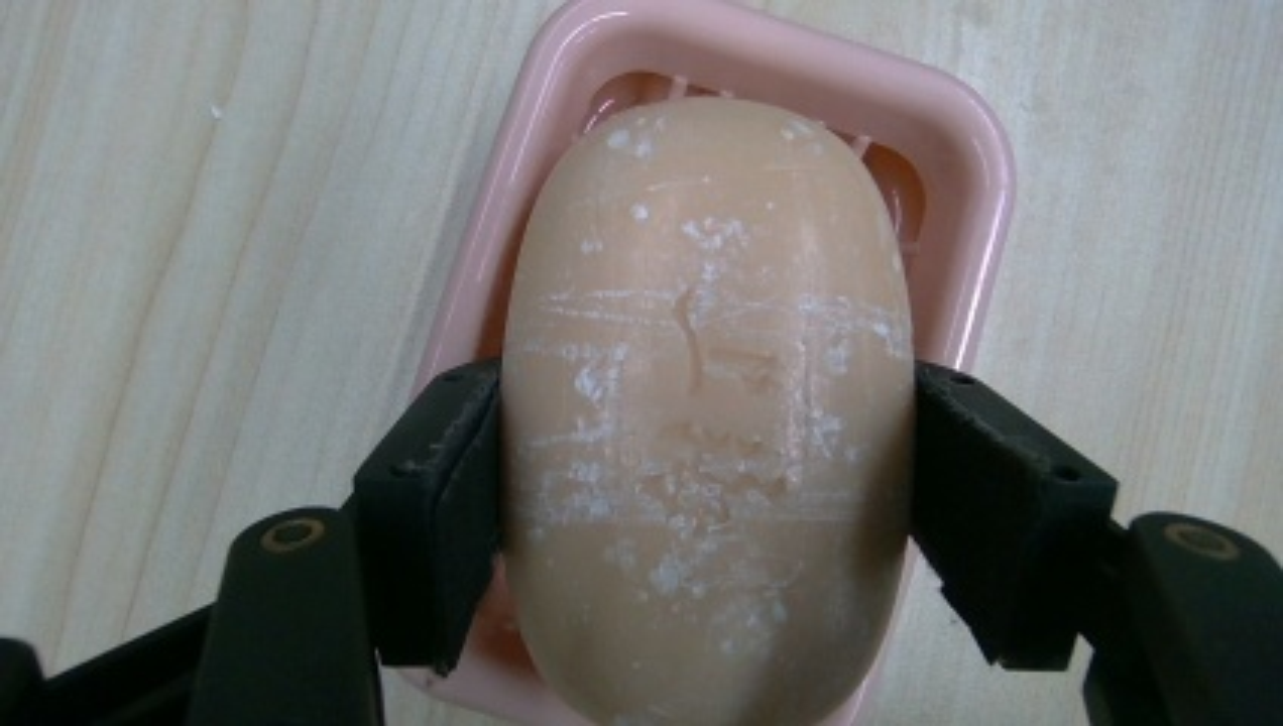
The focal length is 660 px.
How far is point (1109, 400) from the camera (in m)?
0.139
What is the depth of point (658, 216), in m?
0.076
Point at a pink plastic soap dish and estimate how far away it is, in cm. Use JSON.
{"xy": [624, 52], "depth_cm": 11.4}
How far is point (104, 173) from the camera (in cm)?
13.6
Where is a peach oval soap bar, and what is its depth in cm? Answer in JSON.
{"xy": [709, 355], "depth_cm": 7.4}
